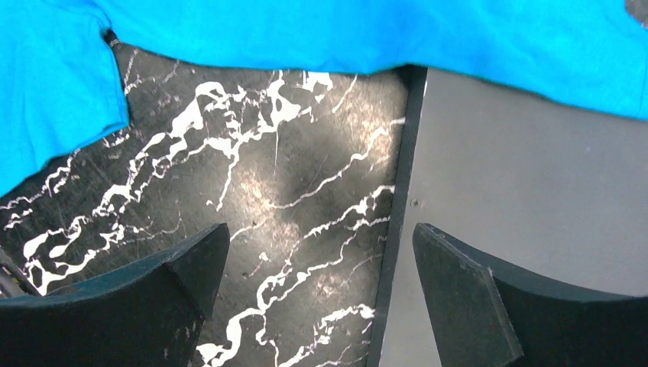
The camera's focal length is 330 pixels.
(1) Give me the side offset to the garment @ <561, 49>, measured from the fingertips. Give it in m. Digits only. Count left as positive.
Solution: -0.136
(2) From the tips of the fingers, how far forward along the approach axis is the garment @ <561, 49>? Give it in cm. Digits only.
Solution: 8.6
